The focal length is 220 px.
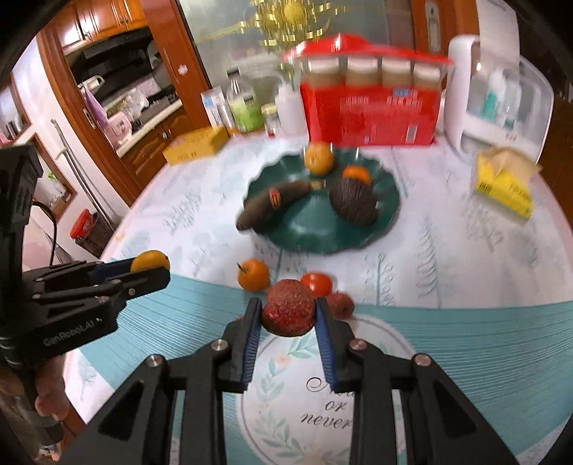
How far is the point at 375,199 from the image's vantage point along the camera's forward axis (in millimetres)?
262

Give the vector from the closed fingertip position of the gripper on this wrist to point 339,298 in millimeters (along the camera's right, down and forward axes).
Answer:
(52, 17, 86)

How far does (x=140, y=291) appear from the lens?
117mm

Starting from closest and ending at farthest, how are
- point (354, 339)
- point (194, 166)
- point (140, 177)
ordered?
point (354, 339)
point (194, 166)
point (140, 177)

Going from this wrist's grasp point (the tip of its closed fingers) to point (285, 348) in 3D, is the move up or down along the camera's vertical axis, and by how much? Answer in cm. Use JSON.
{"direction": "down", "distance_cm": 7.5}

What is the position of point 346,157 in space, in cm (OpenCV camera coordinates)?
(10.7, -16.1, 36.5)

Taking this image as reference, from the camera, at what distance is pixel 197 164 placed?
0.505m

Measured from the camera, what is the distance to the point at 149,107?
1.123 metres

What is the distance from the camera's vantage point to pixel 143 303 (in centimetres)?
29.1

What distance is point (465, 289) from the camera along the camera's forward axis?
0.671 ft

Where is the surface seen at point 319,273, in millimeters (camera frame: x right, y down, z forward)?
(36, 31, 239)

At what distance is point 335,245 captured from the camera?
26.2cm

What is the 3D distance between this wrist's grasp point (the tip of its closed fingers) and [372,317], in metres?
0.137

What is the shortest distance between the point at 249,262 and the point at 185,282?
0.390 ft

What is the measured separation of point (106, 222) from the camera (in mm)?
1037

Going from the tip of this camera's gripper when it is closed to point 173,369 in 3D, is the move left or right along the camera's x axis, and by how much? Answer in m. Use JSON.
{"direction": "left", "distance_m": 0.045}

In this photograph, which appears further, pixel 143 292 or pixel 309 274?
pixel 309 274

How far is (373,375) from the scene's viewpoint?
0.199 feet

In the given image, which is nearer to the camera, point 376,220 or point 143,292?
point 143,292

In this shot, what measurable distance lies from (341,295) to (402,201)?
0.192 metres

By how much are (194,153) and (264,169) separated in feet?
0.896

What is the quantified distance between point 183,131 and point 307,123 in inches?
58.84

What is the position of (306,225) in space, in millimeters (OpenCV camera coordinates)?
(26, -28, 306)

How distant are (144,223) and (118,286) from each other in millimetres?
393

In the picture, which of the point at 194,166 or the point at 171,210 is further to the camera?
the point at 194,166

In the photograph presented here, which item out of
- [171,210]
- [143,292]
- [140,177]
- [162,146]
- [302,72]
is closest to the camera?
[143,292]

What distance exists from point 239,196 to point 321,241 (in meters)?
0.189
